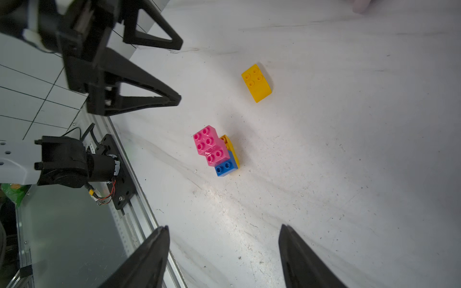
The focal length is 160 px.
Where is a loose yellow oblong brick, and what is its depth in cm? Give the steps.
Position in the image: (256, 83)
Opposite edges: (248, 69), (264, 97)
Size in the image = √((264 − 248)² + (97 − 69)²) = 32 px
True size ≈ 5.8 cm
Depth = focal length × true size ÷ size in the image = 160 × 5.8 ÷ 32 = 29.0 cm
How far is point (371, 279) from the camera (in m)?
0.20
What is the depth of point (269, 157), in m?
0.27
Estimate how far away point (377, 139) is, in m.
0.21
